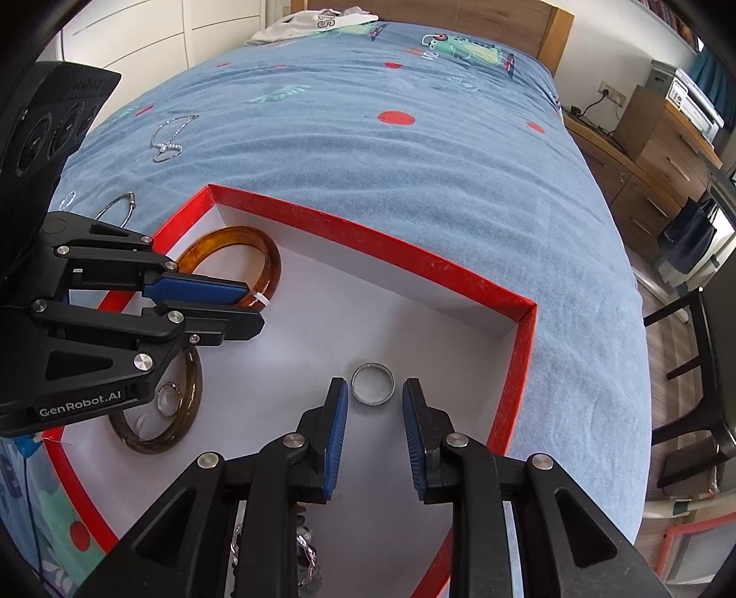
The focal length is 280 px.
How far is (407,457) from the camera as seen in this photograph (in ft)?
0.362

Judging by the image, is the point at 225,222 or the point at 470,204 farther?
the point at 470,204

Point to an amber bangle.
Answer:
(272, 262)

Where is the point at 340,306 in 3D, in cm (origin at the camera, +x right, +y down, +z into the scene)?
(-1.7, -0.4, 14.4)

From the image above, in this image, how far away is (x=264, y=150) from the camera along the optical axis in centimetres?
21.9

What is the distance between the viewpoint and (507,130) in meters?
0.320

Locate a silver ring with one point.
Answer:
(372, 384)

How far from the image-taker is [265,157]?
0.213 m

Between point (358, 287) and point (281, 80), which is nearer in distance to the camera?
point (358, 287)

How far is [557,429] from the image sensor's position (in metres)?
0.118

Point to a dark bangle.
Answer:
[183, 428]

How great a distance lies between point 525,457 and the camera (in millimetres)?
111

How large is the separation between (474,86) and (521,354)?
25.15 inches

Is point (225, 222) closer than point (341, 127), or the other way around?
point (225, 222)

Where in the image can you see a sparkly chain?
(169, 137)

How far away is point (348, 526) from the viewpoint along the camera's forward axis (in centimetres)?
9.3

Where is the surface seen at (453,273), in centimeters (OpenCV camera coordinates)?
(3.4, -1.7, 11.7)

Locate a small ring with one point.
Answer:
(67, 199)

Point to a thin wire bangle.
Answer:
(117, 207)

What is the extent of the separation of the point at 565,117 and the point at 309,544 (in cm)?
144.1

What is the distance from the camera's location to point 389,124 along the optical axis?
0.264m

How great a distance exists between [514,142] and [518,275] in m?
0.260

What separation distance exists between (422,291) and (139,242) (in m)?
0.149
